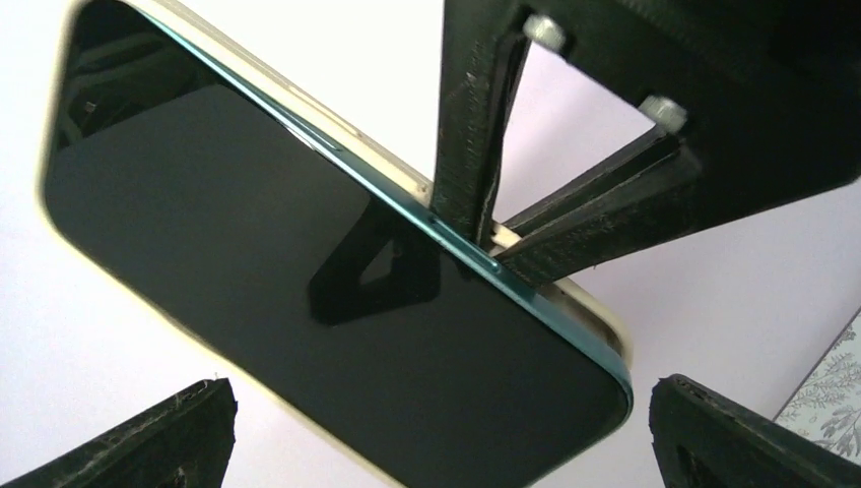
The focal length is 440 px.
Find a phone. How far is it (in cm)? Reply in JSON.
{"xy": [243, 212], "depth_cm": 10.3}
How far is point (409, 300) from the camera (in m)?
0.103
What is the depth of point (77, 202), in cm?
11.1
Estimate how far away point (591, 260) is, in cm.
8.6
